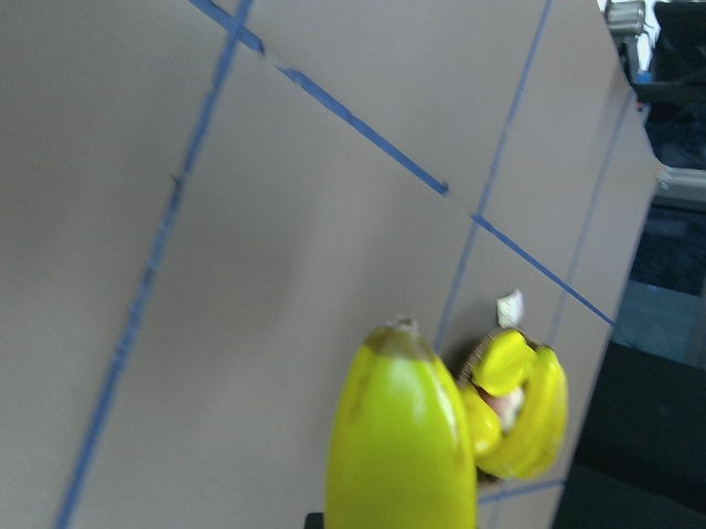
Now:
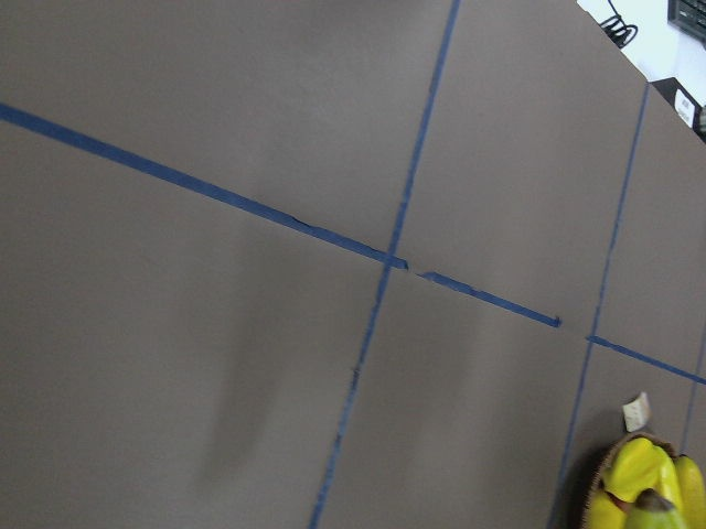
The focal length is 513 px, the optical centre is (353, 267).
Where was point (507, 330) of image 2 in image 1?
[388, 181]
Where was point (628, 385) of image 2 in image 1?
[505, 279]
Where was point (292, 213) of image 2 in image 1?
out of view
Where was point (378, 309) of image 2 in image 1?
[216, 98]
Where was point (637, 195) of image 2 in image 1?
[542, 69]
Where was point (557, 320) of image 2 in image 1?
[444, 186]
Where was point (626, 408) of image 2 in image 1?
[500, 302]
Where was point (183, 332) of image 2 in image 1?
out of view
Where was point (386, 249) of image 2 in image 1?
[233, 11]
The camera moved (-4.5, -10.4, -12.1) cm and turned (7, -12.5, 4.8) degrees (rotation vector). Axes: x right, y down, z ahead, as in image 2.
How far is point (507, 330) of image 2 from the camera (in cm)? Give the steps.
In image 1: (388, 181)
Lens distortion: small
With the camera's turn undone = (388, 181) rotated by (-7, 12.5, -4.8) degrees = (498, 235)
Parallax in y = 235 - 330 = -95 px
Pixels from centre = 235 - 267 = -32 px
Depth = (focal length · move down - pixels from centre · move ahead) / parallax = (513 · (-10.4) - (-32) · (-12.1)) / (-95) = (-5335.2 - 387.2) / (-95) = -5722.4 / (-95) = 60.2 cm
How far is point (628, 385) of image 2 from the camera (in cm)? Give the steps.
In image 1: (505, 279)
Lens distortion: small
With the camera's turn undone = (505, 279) rotated by (-7, 12.5, -4.8) degrees = (643, 327)
Parallax in y = 327 - 385 = -58 px
Pixels from centre = 327 - 267 = 60 px
Depth = (focal length · move down - pixels from centre · move ahead) / parallax = (513 · (-10.4) - 60 · (-12.1)) / (-58) = (-5335.2 - (-726)) / (-58) = -4609.2 / (-58) = 79.5 cm
